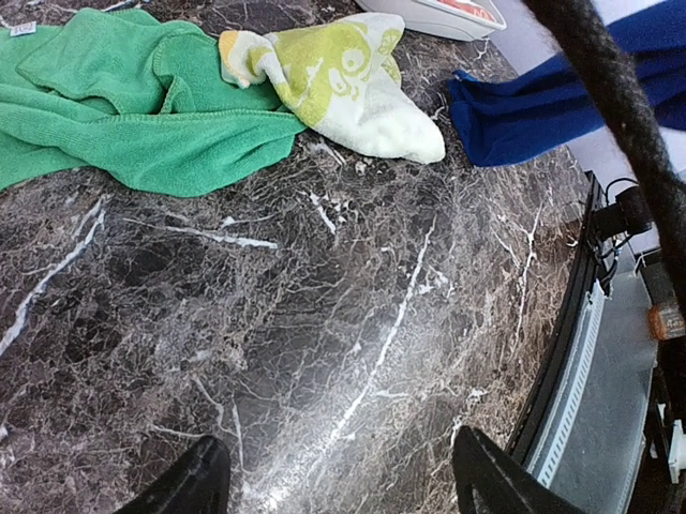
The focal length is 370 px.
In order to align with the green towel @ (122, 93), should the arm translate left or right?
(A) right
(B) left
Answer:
B
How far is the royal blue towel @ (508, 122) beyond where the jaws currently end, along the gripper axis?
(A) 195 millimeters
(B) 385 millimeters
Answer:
B
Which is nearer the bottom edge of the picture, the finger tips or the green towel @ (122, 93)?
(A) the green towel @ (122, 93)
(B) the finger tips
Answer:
B
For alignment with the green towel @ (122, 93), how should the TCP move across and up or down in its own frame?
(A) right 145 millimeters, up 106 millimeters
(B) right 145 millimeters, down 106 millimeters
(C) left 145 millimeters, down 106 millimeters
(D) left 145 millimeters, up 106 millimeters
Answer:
D
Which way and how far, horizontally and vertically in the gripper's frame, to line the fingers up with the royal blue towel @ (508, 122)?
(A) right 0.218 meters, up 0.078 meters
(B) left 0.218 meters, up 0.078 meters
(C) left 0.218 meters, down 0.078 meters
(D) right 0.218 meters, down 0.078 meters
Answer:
A
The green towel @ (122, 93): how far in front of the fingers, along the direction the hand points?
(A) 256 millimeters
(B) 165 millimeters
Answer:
B
